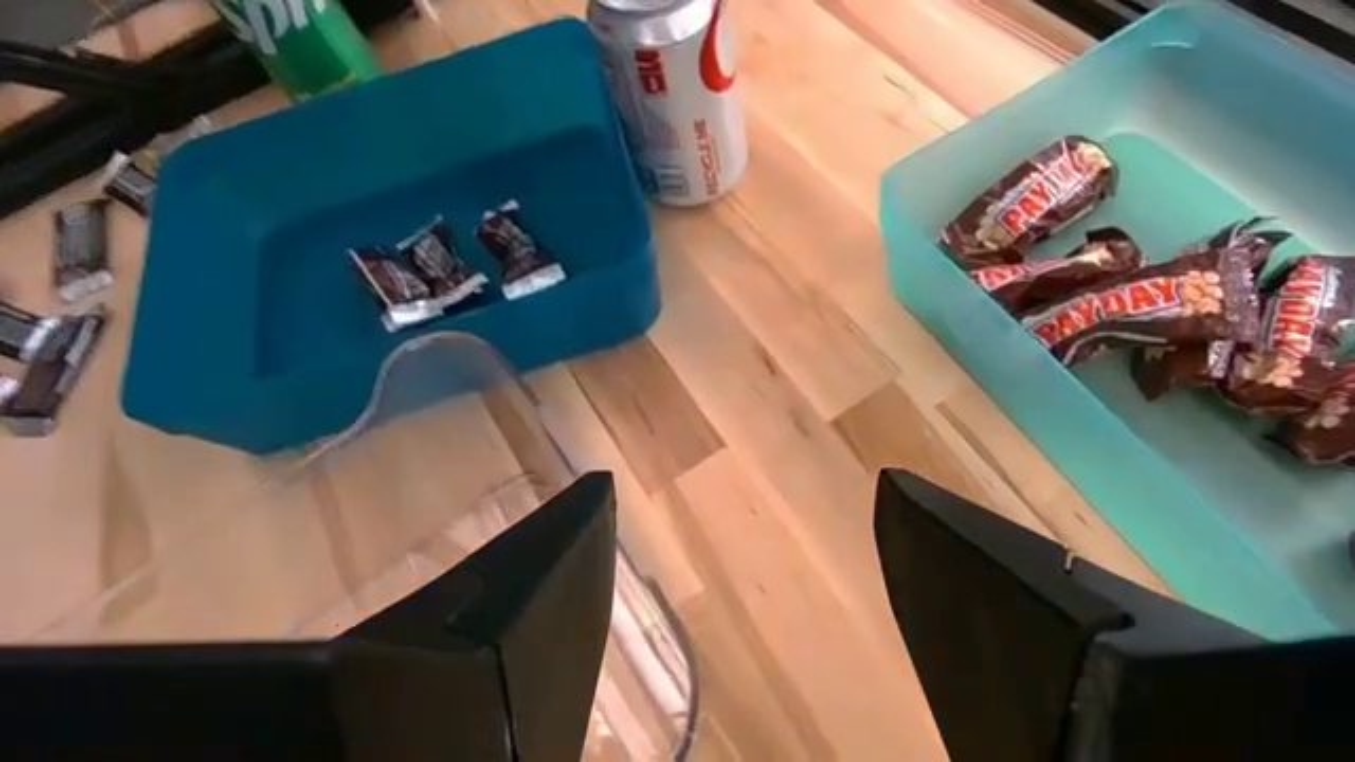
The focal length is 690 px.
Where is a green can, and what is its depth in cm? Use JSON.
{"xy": [297, 32], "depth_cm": 41.4}
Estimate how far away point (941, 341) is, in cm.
32.3
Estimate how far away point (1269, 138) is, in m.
0.32
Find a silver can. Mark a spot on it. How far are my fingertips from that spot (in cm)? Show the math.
Where the fingertips would meet: at (759, 499), depth ≈ 10.9 cm
Silver can: at (667, 96), depth ≈ 31.6 cm
Ahead = object depth - fingertip depth = 31.6 - 10.9 = 20.7 cm
Right of the fingertips ≈ -2.2 cm
Down from the fingertips ≈ -15.0 cm
Distance = sqrt(ahead^2 + right^2 + down^2) = sqrt(20.7^2 + (-2.2)^2 + (-15.0)^2) = 25.7 cm
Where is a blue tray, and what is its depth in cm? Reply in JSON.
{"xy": [231, 316], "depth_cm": 38.7}
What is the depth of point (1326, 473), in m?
0.27
